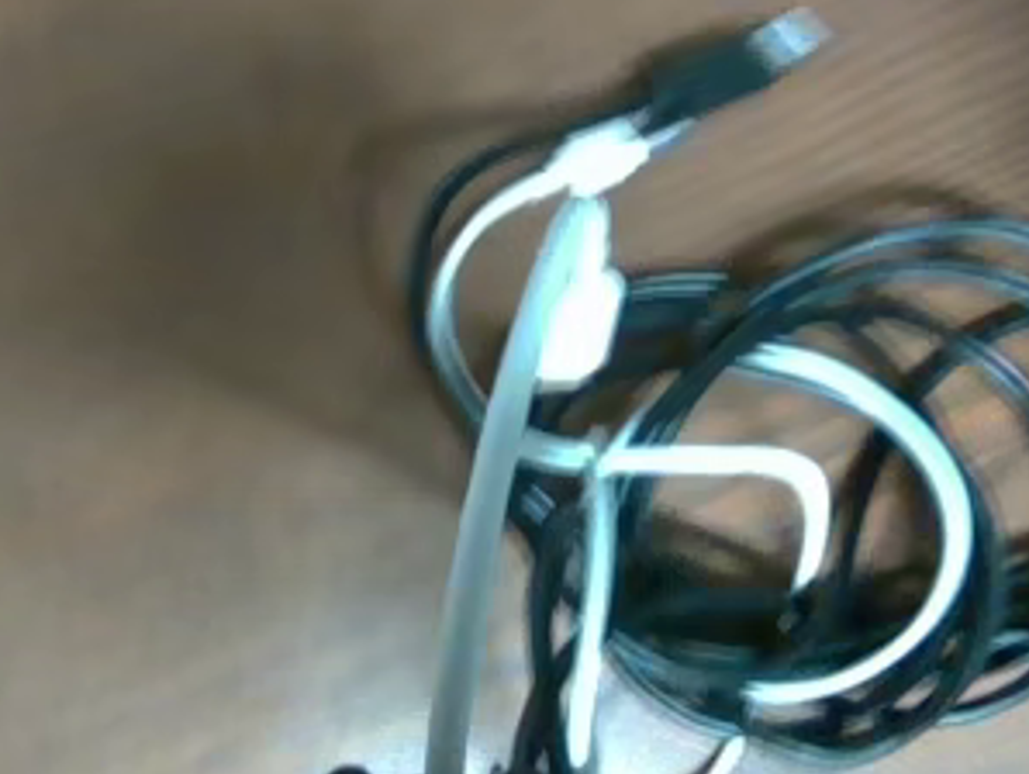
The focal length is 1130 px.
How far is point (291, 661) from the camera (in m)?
0.24
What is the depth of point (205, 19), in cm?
25.3
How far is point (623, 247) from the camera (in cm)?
25.3
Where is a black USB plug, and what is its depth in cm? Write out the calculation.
Position in the image: (719, 70)
Opposite edges: (646, 102), (816, 25)
Size in pixels = sqrt((816 - 646)^2 + (102 - 25)^2) = 187 px
True size ≈ 4.5 cm
Distance from the camera = focal length * true size / size in pixels = 1130 * 4.5 / 187 = 27.2 cm
